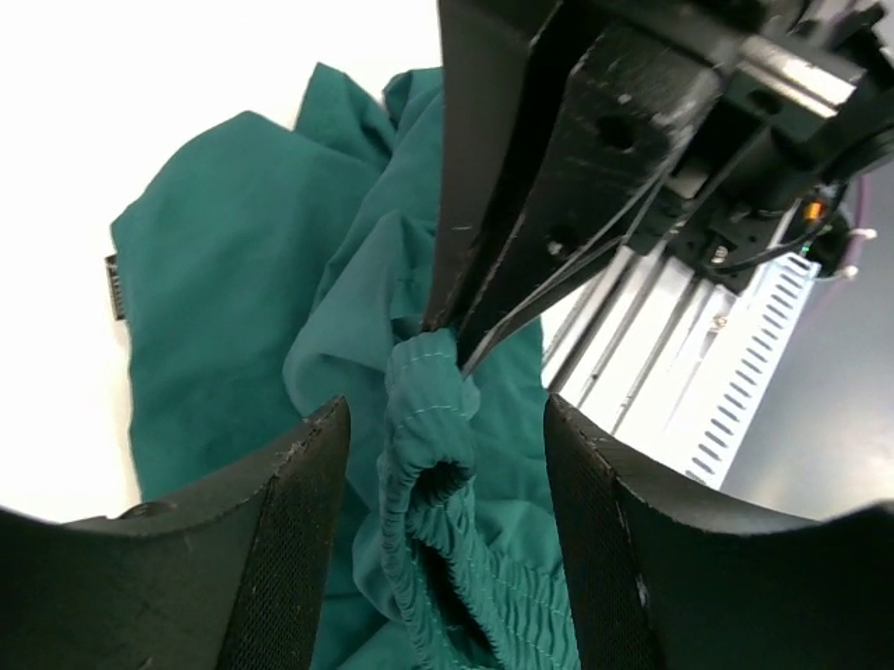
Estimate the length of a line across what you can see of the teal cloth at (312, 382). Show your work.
Real size ≈ 24.6 cm
Edges: (133, 403), (540, 356)
Size in pixels = √((540 − 133)² + (403 − 356)²) = 410 px
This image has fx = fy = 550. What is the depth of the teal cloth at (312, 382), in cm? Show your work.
Depth = focal length × real size / size in pixels = 550 × 24.6 / 410 = 33.0 cm
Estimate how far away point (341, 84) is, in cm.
38.5
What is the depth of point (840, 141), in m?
0.355
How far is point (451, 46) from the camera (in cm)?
11.8
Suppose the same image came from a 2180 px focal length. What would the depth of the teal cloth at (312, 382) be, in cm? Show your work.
Depth = focal length × real size / size in pixels = 2180 × 24.6 / 410 = 130.8 cm
